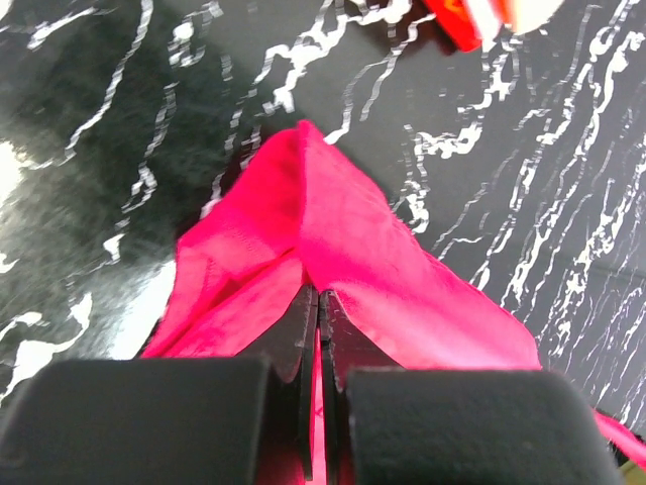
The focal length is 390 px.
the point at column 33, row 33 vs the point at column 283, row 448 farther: the point at column 33, row 33
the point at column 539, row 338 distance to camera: 418 millimeters
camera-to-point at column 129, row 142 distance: 179 millimeters
